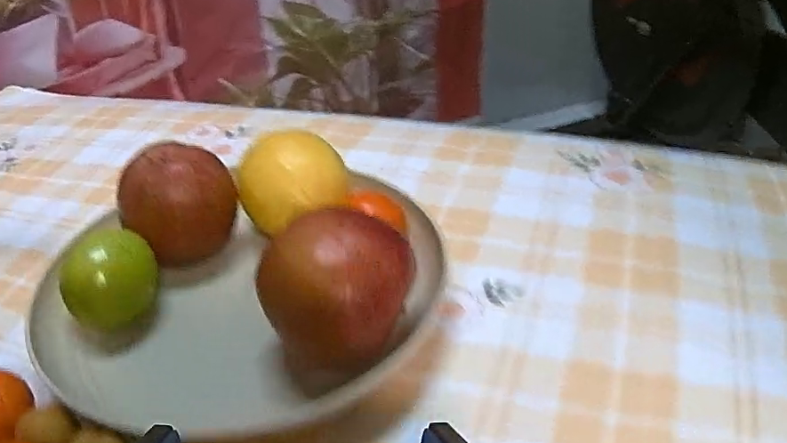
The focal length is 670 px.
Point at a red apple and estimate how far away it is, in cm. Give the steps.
Pixel: (337, 275)
Edge pixels: (303, 361), (357, 211)
Size in pixels = √((357 - 303)² + (361 - 211)²) = 159 px
Real size ≈ 6.1 cm
Distance from the camera = focal length × real size / size in pixels = 670 × 6.1 / 159 = 25.7 cm
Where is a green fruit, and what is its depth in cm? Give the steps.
Pixel: (109, 271)
Edge pixels: (64, 301), (154, 256)
Size in pixels = √((154 - 64)² + (301 - 256)²) = 101 px
Real size ≈ 4.7 cm
Distance from the camera = focal length × real size / size in pixels = 670 × 4.7 / 101 = 31.2 cm
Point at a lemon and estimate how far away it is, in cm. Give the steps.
Pixel: (293, 171)
Edge pixels: (240, 198), (338, 153)
Size in pixels = √((338 - 240)² + (198 - 153)²) = 108 px
Real size ≈ 5.4 cm
Distance from the camera = focal length × real size / size in pixels = 670 × 5.4 / 108 = 33.5 cm
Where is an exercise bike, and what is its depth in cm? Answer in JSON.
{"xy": [712, 38], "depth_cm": 98.7}
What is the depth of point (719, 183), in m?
0.356
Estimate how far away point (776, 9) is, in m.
0.836
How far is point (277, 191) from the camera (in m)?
0.320
